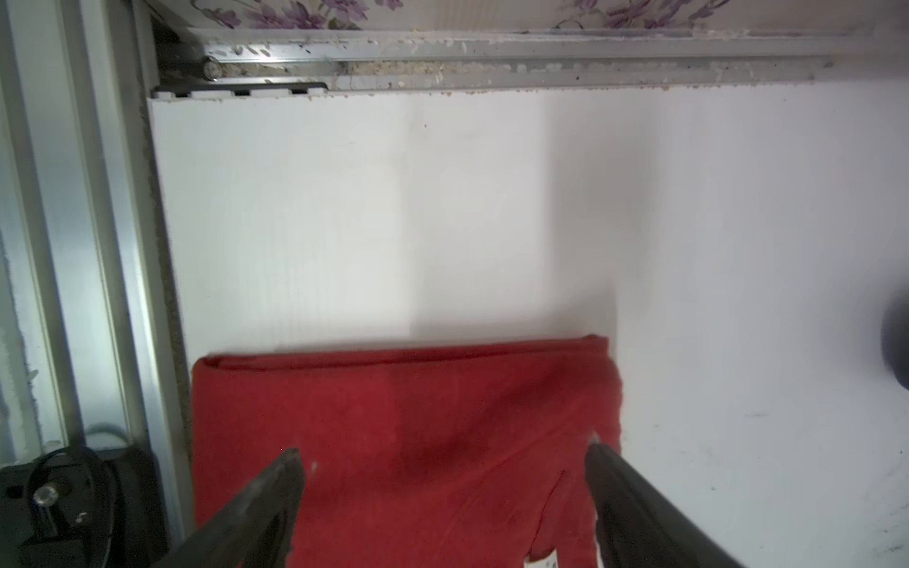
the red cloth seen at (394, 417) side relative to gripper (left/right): Left.
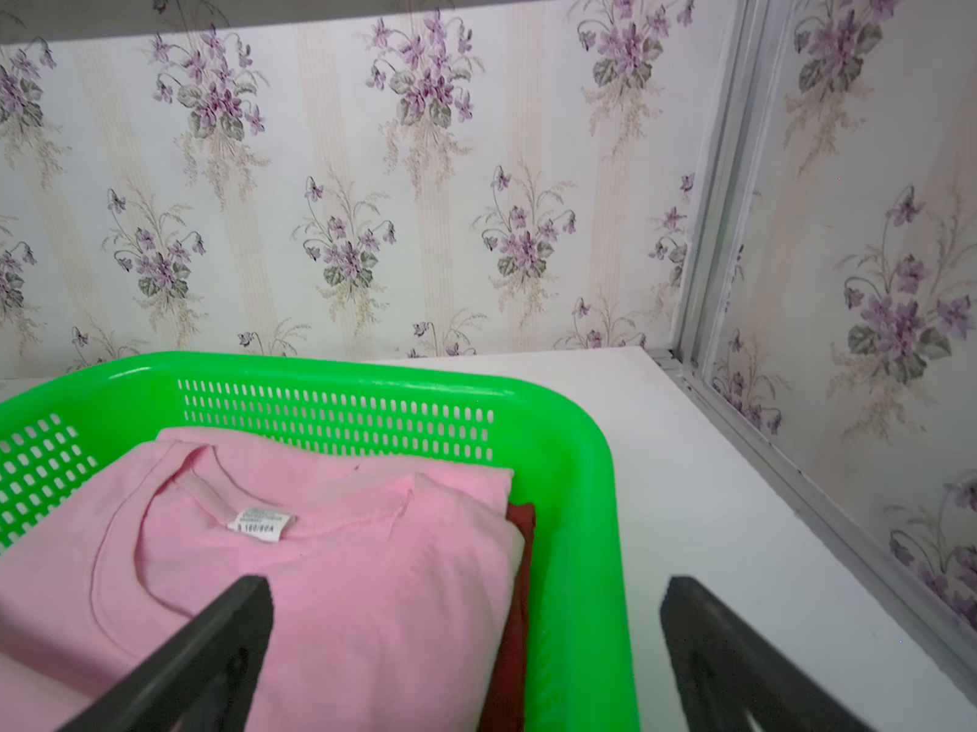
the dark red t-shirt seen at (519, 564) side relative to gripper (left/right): Right.
